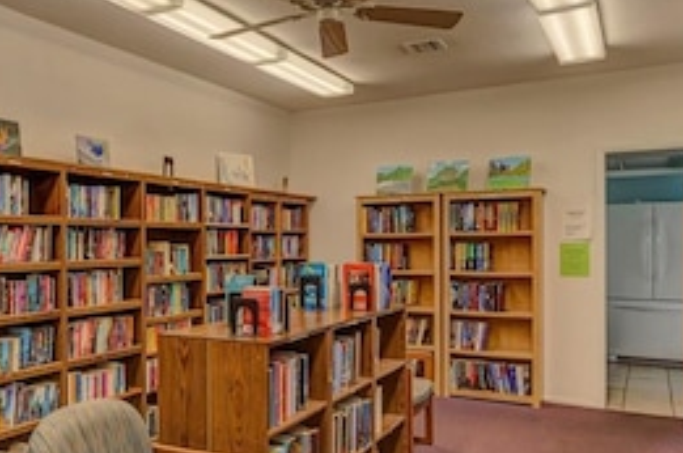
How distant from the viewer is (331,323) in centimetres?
302

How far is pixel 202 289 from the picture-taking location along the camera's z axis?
5122 mm

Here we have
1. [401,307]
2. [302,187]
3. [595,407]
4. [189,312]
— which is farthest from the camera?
[302,187]

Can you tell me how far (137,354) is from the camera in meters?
4.46

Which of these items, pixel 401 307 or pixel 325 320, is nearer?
pixel 325 320

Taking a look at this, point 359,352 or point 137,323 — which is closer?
point 359,352

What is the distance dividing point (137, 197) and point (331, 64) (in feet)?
6.32

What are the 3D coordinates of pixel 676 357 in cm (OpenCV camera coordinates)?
(371, 152, 852)

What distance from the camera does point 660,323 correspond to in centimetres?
844

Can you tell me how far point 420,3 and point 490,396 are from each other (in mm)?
3577

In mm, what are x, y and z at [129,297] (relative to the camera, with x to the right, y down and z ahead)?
(-1502, 493, 4497)

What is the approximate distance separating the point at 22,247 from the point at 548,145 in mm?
4506

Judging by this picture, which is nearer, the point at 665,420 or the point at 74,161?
the point at 74,161

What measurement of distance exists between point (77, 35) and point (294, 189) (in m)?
3.28

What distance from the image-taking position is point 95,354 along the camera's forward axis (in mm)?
4128

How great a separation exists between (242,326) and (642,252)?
6.97 m

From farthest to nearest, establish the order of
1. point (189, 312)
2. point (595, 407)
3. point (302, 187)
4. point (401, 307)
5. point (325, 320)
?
point (302, 187), point (595, 407), point (189, 312), point (401, 307), point (325, 320)

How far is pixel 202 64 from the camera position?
5.26 m

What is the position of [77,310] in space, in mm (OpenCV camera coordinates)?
(-1666, 522, 3967)

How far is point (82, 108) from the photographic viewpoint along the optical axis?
448cm

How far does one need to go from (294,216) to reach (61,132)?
292 centimetres

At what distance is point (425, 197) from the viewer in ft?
20.7

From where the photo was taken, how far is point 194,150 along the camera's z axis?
18.9ft
